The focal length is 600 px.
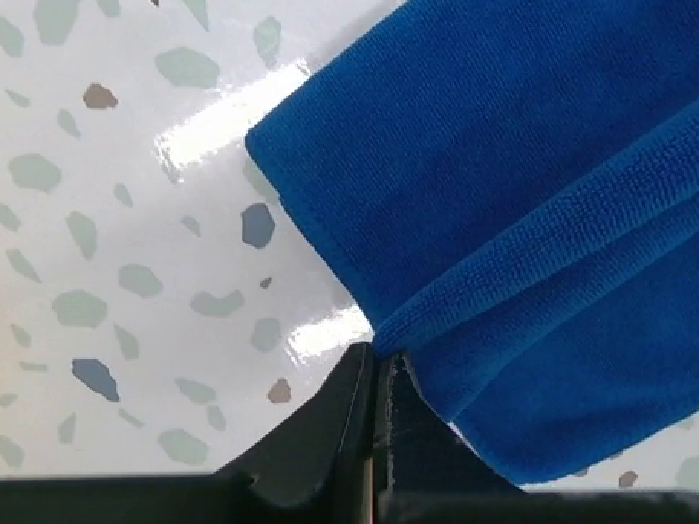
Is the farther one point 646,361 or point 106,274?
point 106,274

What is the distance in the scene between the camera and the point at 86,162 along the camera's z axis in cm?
21.1

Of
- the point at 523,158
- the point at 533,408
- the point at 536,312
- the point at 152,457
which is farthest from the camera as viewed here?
the point at 152,457

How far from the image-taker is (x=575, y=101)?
17.5cm

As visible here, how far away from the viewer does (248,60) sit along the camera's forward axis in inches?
7.63

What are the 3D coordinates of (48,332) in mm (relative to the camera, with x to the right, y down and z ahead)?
(-111, 26, 232)

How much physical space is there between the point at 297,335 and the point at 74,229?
0.283ft

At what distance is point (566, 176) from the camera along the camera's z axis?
18.0cm

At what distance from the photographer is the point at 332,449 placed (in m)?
0.084

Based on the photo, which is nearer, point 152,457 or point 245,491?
point 245,491

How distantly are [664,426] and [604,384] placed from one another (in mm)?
30

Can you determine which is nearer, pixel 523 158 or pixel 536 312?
pixel 536 312

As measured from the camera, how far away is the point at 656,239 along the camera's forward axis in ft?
0.522

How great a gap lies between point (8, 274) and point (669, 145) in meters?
0.222

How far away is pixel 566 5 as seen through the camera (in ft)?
0.554

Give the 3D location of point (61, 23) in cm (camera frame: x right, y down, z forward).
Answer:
(-9.1, -7.6, 19.8)

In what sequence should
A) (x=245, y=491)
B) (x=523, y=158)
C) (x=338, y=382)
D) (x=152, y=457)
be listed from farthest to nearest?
(x=152, y=457)
(x=523, y=158)
(x=338, y=382)
(x=245, y=491)

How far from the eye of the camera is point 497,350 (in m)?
0.162

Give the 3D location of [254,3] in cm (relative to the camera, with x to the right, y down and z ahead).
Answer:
(-2.9, -8.1, 18.8)

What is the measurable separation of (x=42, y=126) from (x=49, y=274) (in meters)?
0.053

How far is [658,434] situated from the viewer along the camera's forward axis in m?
0.213

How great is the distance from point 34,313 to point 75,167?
59 millimetres

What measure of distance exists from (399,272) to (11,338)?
149mm
